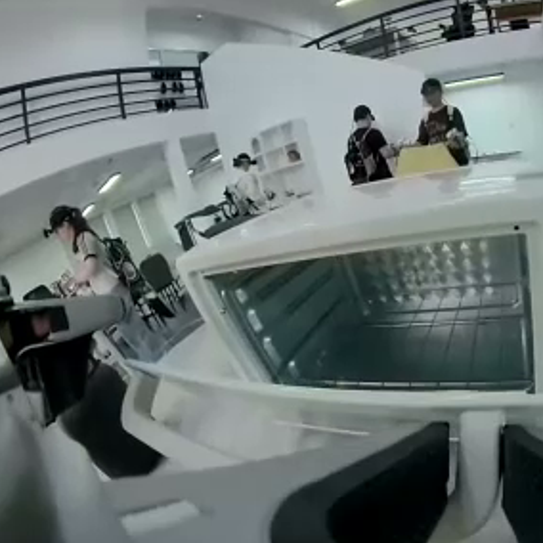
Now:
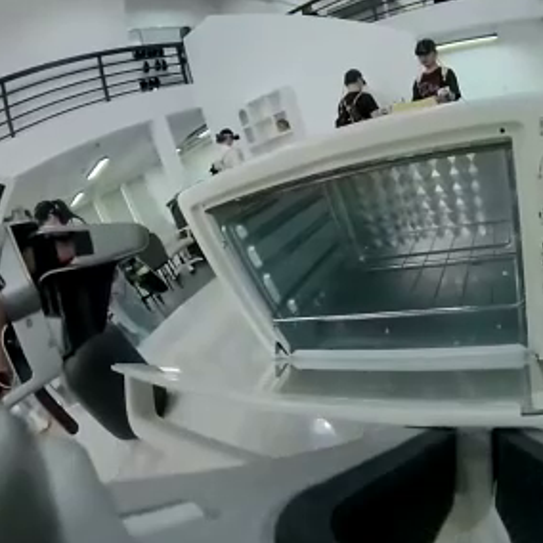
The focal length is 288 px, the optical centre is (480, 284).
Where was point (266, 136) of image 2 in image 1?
[277, 165]
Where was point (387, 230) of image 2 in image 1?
[392, 286]
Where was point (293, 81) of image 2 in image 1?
[305, 113]
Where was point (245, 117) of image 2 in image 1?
[257, 145]
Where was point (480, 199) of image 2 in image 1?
[489, 264]
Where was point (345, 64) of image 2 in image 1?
[355, 99]
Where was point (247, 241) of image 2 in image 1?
[247, 305]
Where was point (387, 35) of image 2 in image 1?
[396, 72]
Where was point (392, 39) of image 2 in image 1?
[401, 76]
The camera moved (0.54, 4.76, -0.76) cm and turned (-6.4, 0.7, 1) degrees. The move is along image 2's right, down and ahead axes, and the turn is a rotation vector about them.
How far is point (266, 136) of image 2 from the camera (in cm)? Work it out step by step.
Same point in image 1: (277, 165)
Lens distortion: too large to triangulate
Depth by eye ≈ 326.4 cm
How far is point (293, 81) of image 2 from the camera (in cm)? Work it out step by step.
Same point in image 1: (305, 113)
Lens distortion: too large to triangulate
Depth by eye ≈ 291.3 cm
